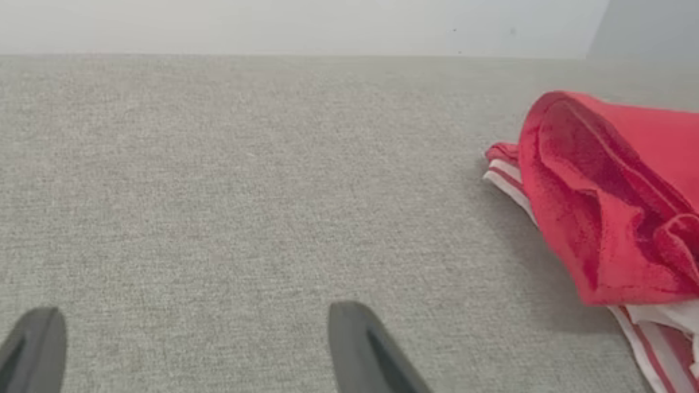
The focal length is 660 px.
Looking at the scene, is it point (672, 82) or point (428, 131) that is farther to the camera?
point (672, 82)

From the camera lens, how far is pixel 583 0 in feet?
2.55

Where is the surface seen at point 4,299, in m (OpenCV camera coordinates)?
(-0.119, 0.035, 0.210)

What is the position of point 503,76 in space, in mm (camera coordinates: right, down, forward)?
(96, -76, 461)

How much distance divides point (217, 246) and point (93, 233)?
0.05 metres

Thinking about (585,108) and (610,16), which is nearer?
(585,108)

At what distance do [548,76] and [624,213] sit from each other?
0.789 feet

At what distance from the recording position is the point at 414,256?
0.890 feet

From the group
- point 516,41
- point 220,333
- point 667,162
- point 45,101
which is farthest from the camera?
point 516,41

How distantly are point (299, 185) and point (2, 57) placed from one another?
0.807 ft

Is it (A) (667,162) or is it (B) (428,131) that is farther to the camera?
(B) (428,131)

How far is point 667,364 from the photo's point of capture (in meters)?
0.25

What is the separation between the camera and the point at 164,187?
279 mm

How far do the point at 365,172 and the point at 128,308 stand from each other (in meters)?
0.14

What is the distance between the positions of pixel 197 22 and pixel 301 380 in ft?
1.69

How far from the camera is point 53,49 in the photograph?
0.61 meters

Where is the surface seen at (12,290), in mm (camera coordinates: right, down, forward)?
(-119, 33, 215)

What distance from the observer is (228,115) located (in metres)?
0.35

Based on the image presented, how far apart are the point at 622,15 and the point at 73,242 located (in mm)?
741

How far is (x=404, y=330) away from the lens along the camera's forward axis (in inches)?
9.34

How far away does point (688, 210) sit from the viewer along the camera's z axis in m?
0.25

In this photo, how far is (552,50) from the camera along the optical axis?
802 millimetres

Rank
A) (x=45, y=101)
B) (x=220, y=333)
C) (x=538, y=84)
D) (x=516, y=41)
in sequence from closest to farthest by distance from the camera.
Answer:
1. (x=220, y=333)
2. (x=45, y=101)
3. (x=538, y=84)
4. (x=516, y=41)
